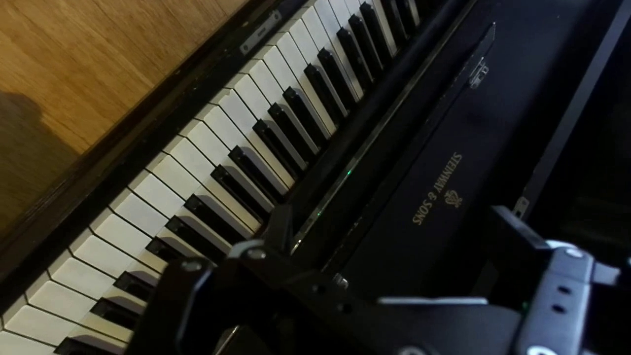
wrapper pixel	Not in this picture
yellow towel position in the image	Not visible
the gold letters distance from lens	44 centimeters
